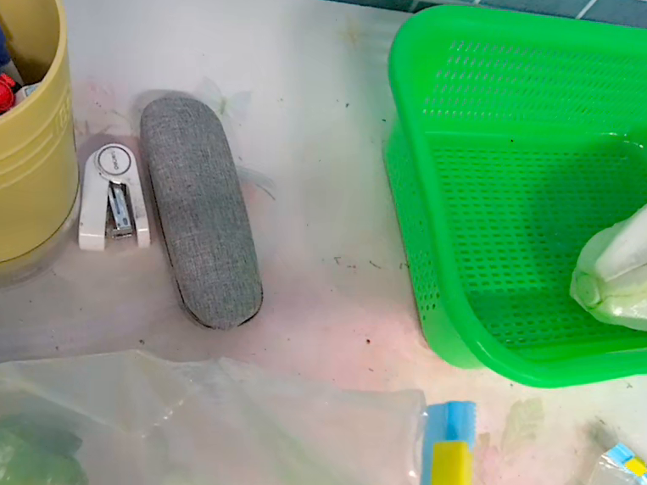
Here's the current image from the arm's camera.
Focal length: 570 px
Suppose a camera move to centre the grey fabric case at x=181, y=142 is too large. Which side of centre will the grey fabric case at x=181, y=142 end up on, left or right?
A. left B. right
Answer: B
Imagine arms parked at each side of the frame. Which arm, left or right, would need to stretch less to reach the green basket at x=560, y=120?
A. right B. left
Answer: A
